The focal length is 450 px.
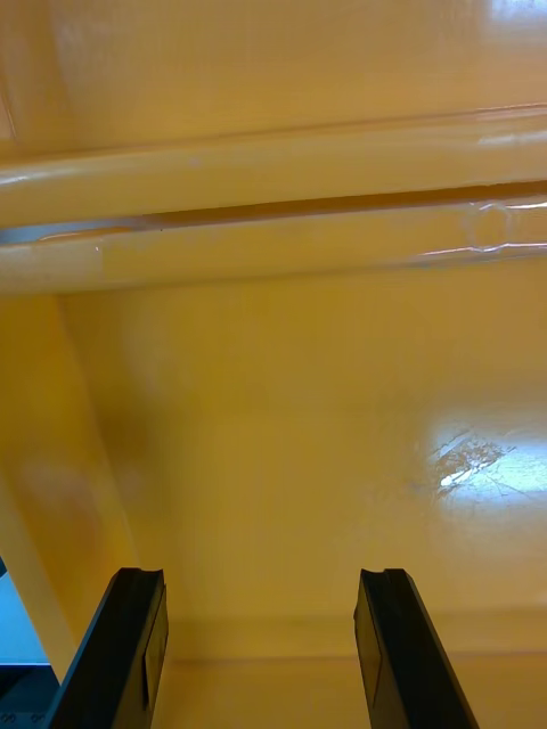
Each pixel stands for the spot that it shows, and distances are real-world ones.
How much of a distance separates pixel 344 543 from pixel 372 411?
0.087 m

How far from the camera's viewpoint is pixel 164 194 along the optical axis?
11.5 centimetres

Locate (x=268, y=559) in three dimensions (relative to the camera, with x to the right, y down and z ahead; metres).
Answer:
(0.003, 0.113, 0.259)

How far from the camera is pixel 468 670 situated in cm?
28.1

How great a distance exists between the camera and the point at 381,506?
240 millimetres

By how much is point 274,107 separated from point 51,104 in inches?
3.21

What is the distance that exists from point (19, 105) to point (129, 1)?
54 mm

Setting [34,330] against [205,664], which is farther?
[205,664]

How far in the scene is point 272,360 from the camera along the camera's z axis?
20.5 centimetres

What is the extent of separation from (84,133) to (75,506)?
15.8cm

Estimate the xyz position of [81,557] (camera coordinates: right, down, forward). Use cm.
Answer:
(-8.5, 9.0, 20.7)

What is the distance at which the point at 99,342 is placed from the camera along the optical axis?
0.670 feet

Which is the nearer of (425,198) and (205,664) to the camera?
(425,198)

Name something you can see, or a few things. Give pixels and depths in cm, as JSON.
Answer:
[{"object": "bin floor", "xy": [284, 433], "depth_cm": 22.1}]

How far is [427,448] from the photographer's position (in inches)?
8.77

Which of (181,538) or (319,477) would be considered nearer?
(319,477)

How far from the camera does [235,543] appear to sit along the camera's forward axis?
9.99 inches

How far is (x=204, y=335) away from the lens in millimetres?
201
